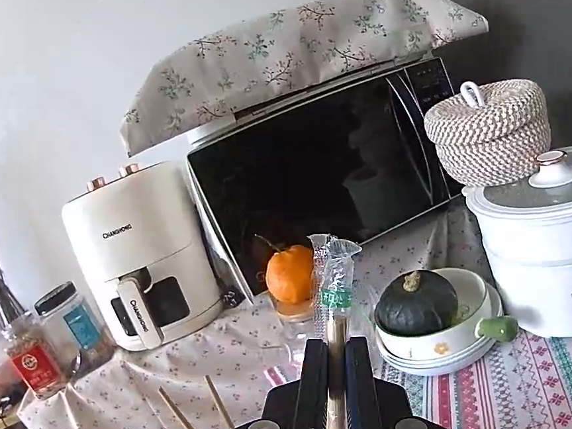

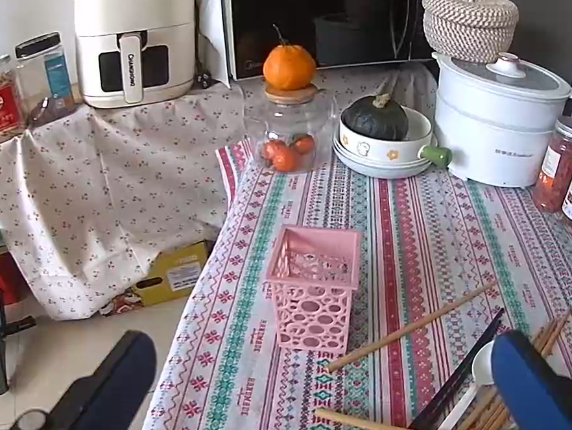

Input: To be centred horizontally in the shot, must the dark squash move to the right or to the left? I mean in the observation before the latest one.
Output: Left.
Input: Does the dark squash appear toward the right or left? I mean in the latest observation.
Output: Right.
